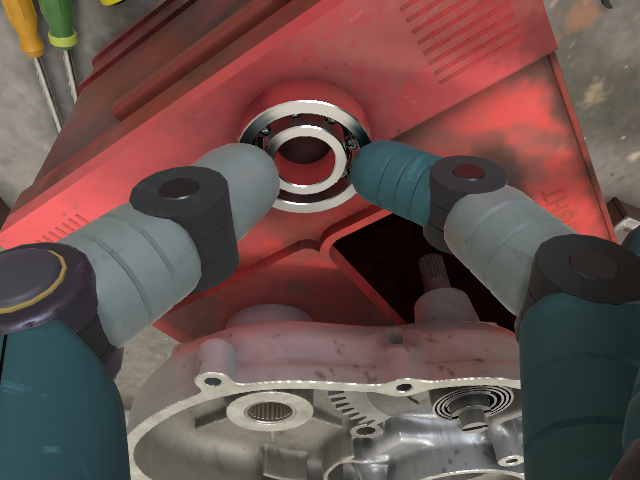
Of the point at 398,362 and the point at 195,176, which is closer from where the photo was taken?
the point at 195,176

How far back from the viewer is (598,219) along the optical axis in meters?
0.277

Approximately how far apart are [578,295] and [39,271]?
0.130m

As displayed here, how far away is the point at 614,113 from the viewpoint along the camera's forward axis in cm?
45.8

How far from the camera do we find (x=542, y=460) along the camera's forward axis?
9.8 centimetres

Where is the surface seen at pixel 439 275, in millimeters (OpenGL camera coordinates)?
(73, -22, -312)

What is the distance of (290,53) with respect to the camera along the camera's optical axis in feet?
0.636

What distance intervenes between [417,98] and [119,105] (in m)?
0.143

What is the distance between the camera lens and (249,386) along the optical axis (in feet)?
0.735

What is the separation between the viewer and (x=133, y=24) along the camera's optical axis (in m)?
0.370

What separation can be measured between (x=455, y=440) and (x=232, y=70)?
0.258m

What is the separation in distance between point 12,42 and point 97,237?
0.332 m

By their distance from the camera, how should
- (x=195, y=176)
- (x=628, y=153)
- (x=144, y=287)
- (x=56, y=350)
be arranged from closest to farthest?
(x=56, y=350) < (x=144, y=287) < (x=195, y=176) < (x=628, y=153)

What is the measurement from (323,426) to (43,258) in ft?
0.829

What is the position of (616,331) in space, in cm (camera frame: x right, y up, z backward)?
(6.5, -2.0, -11.3)

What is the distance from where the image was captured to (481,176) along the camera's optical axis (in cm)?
17.0

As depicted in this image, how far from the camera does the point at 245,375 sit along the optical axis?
22.6 centimetres

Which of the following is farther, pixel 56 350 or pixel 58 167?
pixel 58 167

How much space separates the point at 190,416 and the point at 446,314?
17.0 cm

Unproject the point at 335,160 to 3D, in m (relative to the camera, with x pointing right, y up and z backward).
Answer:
(0.006, 0.033, -0.211)

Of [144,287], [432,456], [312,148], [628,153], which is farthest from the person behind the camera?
[628,153]

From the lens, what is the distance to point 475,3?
184mm

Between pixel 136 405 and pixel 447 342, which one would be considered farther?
pixel 136 405
